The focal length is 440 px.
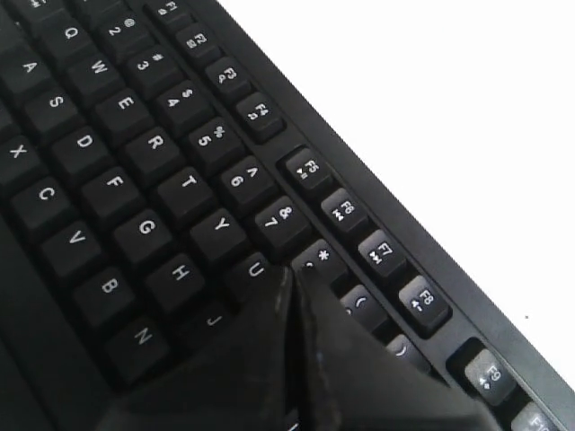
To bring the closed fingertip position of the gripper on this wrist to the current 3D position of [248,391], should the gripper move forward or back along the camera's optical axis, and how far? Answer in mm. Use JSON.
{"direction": "back", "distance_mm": 62}

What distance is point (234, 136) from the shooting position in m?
0.156

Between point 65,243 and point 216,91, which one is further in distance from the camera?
point 216,91

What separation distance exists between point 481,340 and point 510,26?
0.507 ft

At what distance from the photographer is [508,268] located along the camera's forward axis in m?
0.170

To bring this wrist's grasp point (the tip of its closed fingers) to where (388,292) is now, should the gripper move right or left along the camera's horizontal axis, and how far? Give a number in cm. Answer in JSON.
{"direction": "right", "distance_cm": 3.1}

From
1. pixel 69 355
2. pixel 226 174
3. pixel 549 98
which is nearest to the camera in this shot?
pixel 69 355

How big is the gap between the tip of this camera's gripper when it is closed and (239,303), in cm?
2.3

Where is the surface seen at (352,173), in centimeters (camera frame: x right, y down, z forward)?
(2.3, -0.9, 15.6)

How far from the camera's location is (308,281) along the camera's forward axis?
10.5 centimetres

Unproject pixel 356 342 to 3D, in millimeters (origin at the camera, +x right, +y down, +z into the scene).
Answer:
(12, 25, 77)

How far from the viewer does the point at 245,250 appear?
0.144 m

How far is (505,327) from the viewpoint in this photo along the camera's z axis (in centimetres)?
14.1

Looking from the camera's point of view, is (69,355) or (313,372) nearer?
(313,372)

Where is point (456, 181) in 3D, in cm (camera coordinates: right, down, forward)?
(6.9, -0.7, 18.1)

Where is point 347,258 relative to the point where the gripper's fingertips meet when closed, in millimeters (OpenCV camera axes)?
(18, -14, 24)

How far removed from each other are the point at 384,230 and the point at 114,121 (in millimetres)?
100

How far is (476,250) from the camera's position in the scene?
17.1 cm

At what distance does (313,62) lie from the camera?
19.5 centimetres

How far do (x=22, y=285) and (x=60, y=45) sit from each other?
0.288ft

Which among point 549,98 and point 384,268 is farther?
point 549,98

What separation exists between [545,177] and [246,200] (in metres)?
0.127

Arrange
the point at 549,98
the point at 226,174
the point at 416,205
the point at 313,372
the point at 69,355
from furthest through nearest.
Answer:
1. the point at 549,98
2. the point at 416,205
3. the point at 226,174
4. the point at 69,355
5. the point at 313,372

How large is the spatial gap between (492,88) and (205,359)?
0.182 meters

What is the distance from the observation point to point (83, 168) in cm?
14.8

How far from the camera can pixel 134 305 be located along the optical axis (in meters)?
0.134

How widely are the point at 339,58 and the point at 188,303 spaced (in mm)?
125
